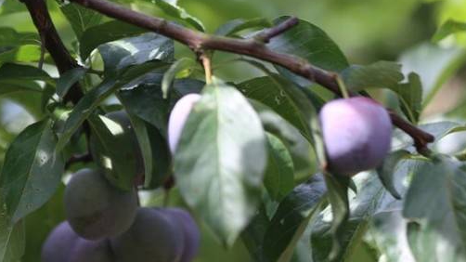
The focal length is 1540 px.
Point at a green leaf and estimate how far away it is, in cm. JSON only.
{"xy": [222, 162], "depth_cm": 69.2}
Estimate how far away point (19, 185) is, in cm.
80.6
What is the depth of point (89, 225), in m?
0.81
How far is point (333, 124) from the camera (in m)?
0.71
